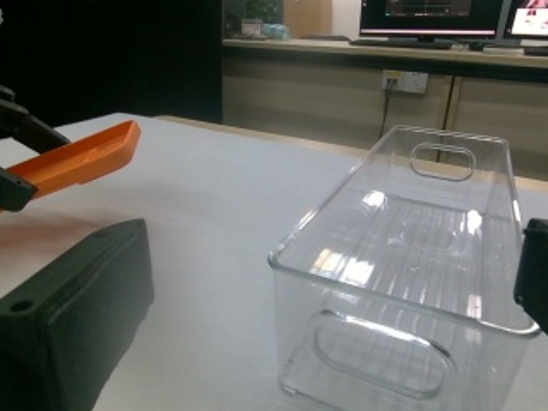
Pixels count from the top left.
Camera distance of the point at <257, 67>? 171 cm.
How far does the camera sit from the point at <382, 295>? 13 cm.
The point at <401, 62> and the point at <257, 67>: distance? 65 cm.
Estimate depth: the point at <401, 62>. 138 cm.
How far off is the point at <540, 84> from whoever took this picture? 121 cm.
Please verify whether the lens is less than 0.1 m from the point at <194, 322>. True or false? False.
